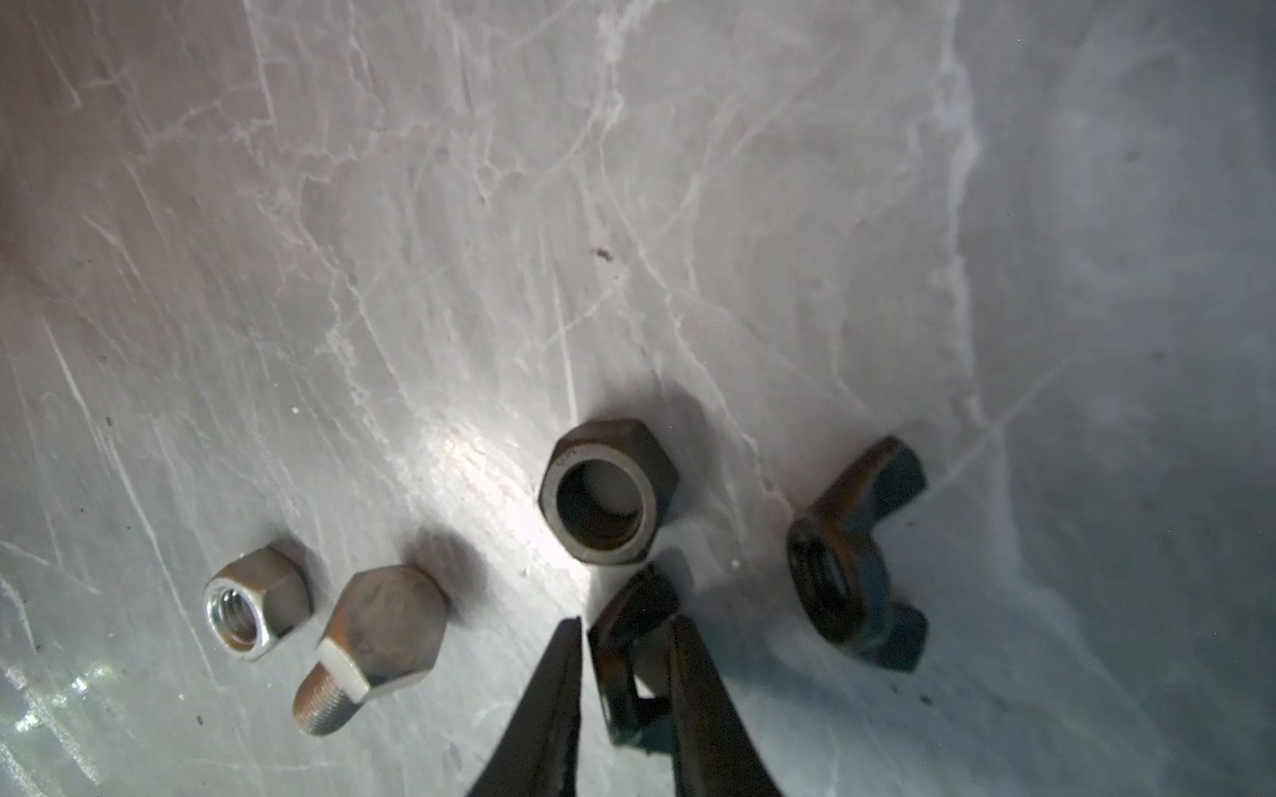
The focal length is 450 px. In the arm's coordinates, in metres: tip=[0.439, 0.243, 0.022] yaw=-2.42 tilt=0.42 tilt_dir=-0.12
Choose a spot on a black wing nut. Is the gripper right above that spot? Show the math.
Black wing nut: at (625, 641)
Spot straight below the gripper: (619, 642)
Gap right in the picture ≈ 0.003 m
Gap up in the picture ≈ 0.005 m
Picture right, in the arm's axes = (cos(yaw), sin(yaw)) = (cos(-2.42), sin(-2.42)) = (-0.751, -0.661)
Picture up, in the arm's axes = (-sin(yaw), cos(yaw)) = (0.661, -0.751)
Move = gap right · picture right + gap up · picture up = 0.003 · (-0.751, -0.661) + 0.005 · (0.661, -0.751) = (0.001, -0.006) m
Target = tip + move = (0.439, 0.243) + (0.001, -0.006) = (0.440, 0.237) m
Distance to move = √(0.001² + (-0.006)²) = 0.006 m
Lined up (within 0.02 m)? 0.006 < 0.02, so yes
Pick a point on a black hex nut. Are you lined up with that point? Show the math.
Black hex nut: at (603, 493)
Spot straight below the gripper: (619, 642)
Gap right in the picture ≈ -0.005 m
Gap up in the picture ≈ 0.029 m
Picture right, in the arm's axes = (cos(yaw), sin(yaw)) = (cos(-2.42), sin(-2.42)) = (-0.751, -0.661)
Picture up, in the arm's axes = (-sin(yaw), cos(yaw)) = (0.661, -0.751)
Move = gap right · picture right + gap up · picture up = -0.005 · (-0.751, -0.661) + 0.029 · (0.661, -0.751) = (0.023, -0.018) m
Target = tip + move = (0.439, 0.243) + (0.023, -0.018) = (0.462, 0.225) m
Distance to move = √(0.023² + (-0.018)²) = 0.029 m
Lined up (within 0.02 m)? 0.029 ≥ 0.02, so no
